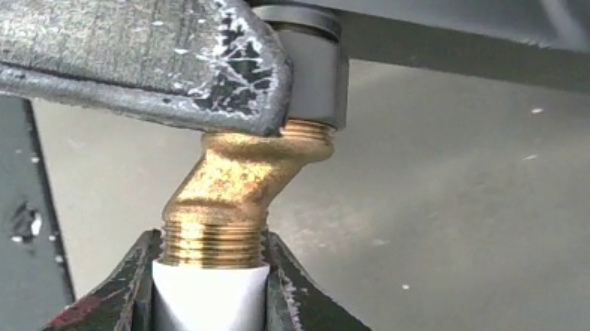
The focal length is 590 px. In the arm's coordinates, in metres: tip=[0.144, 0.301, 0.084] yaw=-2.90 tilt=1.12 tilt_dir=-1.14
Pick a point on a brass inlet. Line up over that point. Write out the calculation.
Brass inlet: pixel (216, 216)
Spot straight below the gripper: (289, 261)
Error right in the picture: about 0.018 m (measured in the arm's xy plane; from this camera angle, the point appears left of the landing spot)
Error up in the picture: about 0.002 m
Picture right, in the arm's axes = (cos(yaw), sin(yaw)) = (cos(-2.90), sin(-2.90)) = (-0.971, -0.239)
Picture up, in the arm's axes = (-sin(yaw), cos(yaw)) = (0.239, -0.971)
Move = error right * picture right + error up * picture up = 0.018 * (-0.971, -0.239) + 0.002 * (0.239, -0.971) = (-0.017, -0.006) m
Target = tip + move = (0.144, 0.301) + (-0.017, -0.006) = (0.127, 0.295) m
Length of the move = sqrt((-0.017)^2 + (-0.006)^2) = 0.018 m
Lined up already (within 0.02 m)? 0.018 < 0.02, so yes
